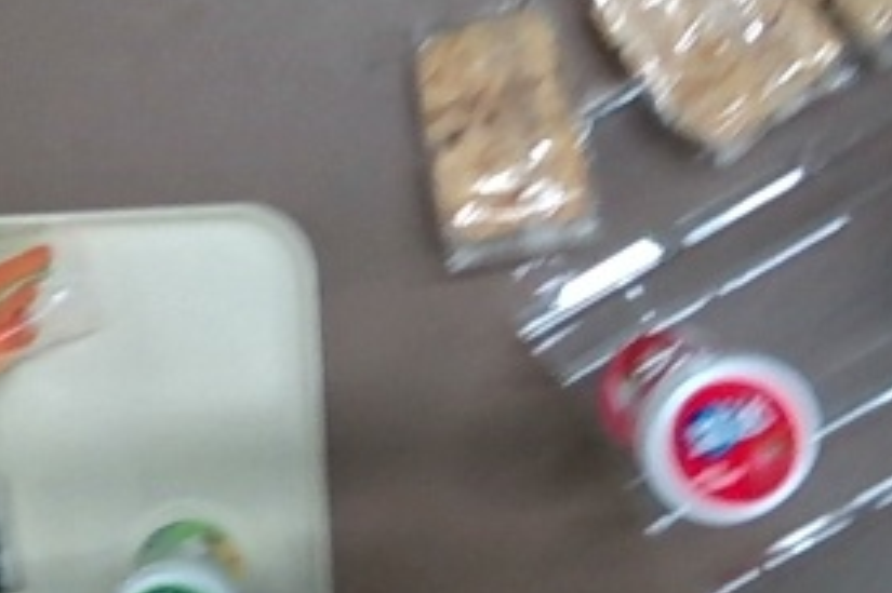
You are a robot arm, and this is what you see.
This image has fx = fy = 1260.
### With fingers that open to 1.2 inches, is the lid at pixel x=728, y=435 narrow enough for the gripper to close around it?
no

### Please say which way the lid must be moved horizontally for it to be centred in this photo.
left

